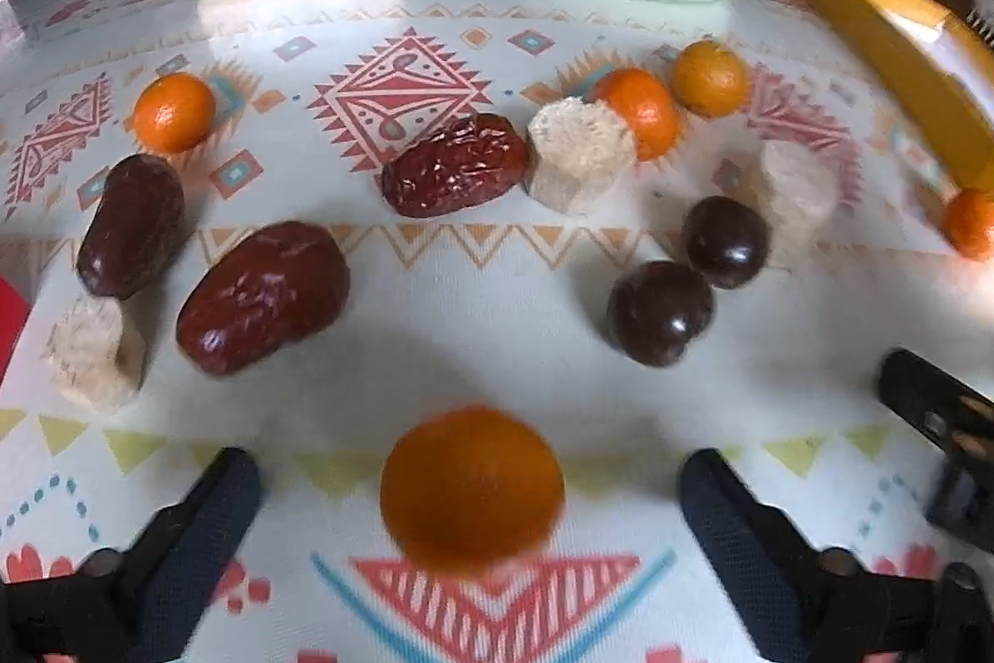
Exchanging the small dark fruit @ column 724, row 234 with the dark date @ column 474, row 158, does the small dark fruit @ column 724, row 234 travel toward the image's right or left side? Answer: left
If this photo is mirrored horizontally, which side of the small dark fruit @ column 724, row 234 will the dark date be on, left or right? Answer: right
